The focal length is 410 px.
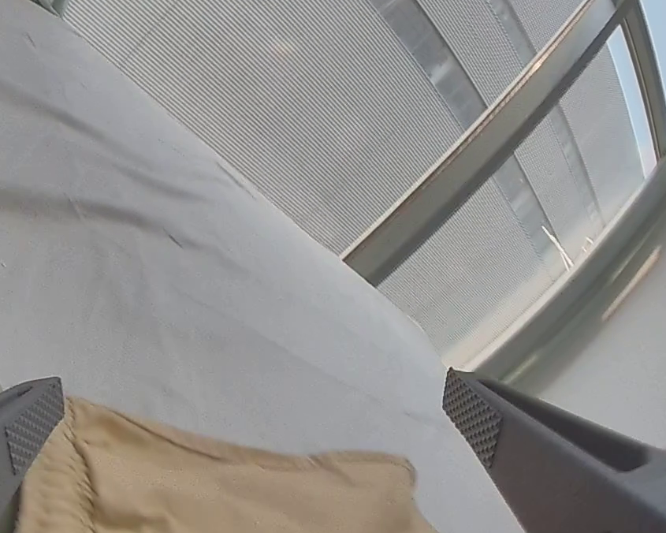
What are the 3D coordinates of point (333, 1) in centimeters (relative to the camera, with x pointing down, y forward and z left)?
(-74.0, 100.8, -2.9)

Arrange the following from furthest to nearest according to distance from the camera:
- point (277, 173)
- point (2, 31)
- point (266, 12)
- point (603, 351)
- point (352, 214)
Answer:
1. point (603, 351)
2. point (352, 214)
3. point (277, 173)
4. point (266, 12)
5. point (2, 31)

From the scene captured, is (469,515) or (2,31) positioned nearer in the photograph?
(2,31)

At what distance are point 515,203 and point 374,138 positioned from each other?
71.0cm

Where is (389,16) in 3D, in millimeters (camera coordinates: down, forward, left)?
(-739, 1098, -201)

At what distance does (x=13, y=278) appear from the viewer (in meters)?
0.204

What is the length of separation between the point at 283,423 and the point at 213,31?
3.193 feet

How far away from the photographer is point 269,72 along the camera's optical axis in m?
1.047

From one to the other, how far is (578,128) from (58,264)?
6.259 ft

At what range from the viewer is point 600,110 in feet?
5.225

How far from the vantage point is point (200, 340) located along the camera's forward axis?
355mm

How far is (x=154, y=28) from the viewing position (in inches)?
33.67

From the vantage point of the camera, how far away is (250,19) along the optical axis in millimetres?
945

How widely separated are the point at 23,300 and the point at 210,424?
157 millimetres

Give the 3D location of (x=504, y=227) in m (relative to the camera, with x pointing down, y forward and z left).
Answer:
(-0.141, 1.677, -0.716)

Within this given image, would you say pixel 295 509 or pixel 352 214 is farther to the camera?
pixel 352 214

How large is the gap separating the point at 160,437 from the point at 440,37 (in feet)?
4.478

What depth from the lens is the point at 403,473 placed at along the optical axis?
454 mm

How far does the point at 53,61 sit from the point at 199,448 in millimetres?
576

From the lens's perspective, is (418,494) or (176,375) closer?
(176,375)

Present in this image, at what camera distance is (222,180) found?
84.4 cm

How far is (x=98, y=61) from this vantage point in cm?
66.6

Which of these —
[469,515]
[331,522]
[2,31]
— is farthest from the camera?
[469,515]
